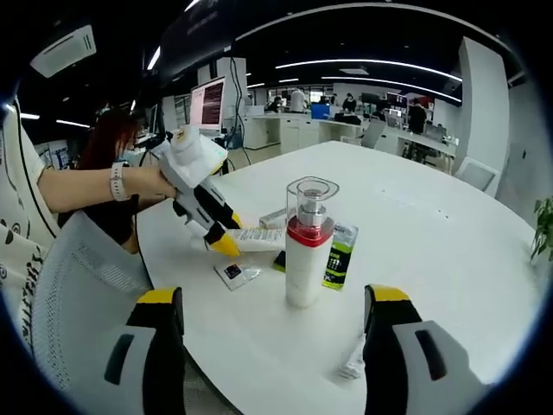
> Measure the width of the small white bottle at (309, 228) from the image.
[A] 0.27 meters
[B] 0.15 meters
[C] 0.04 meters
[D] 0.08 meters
C
